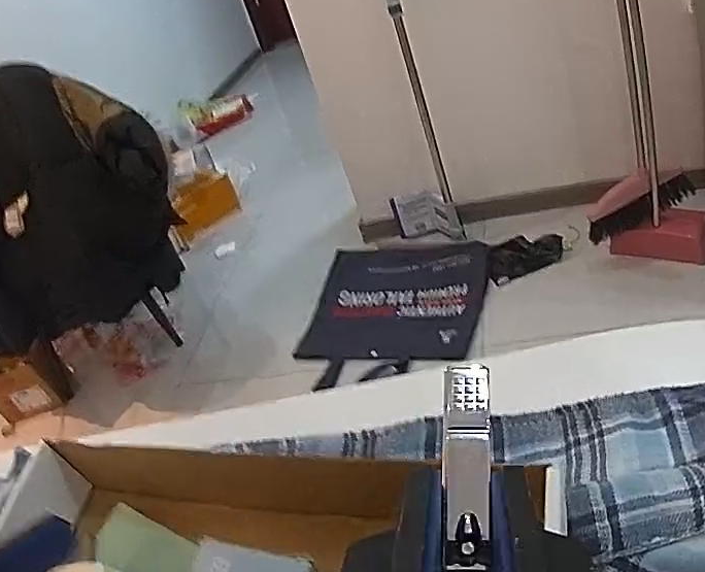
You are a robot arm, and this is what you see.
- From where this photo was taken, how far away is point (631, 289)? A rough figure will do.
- approximately 1.3 m
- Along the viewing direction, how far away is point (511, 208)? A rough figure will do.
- approximately 1.6 m
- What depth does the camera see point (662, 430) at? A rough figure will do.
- approximately 0.2 m
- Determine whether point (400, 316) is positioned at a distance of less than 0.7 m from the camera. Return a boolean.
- false
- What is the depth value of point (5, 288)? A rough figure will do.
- approximately 1.4 m
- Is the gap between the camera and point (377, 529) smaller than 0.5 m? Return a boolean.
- true
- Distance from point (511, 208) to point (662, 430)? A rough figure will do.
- approximately 1.5 m
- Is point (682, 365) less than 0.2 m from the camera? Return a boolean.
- false
